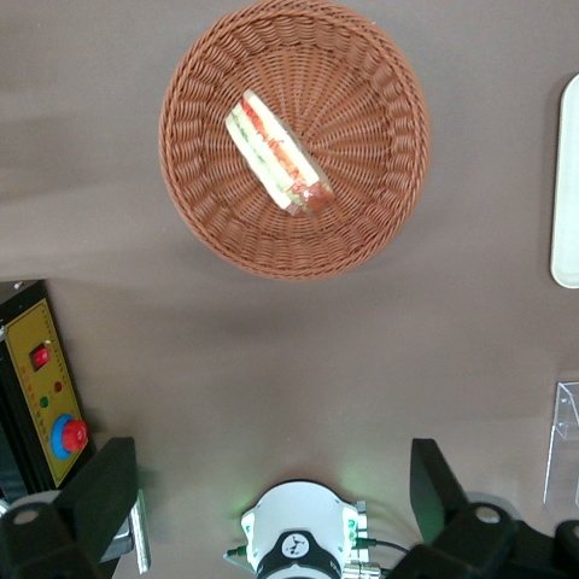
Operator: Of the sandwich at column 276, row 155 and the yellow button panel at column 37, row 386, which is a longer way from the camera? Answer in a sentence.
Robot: Of the sandwich at column 276, row 155 and the yellow button panel at column 37, row 386, the more remote from the camera is the yellow button panel.
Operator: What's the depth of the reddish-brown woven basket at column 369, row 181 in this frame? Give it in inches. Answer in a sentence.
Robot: Looking through the camera, the reddish-brown woven basket at column 369, row 181 is about 22.2 in away.
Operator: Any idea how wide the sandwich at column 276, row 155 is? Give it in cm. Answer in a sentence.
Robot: Width-wise, the sandwich at column 276, row 155 comes in at 5.2 cm.
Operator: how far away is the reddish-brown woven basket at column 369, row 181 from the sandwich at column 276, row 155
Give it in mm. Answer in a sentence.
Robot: The vector from the sandwich at column 276, row 155 to the reddish-brown woven basket at column 369, row 181 has a length of 143 mm.
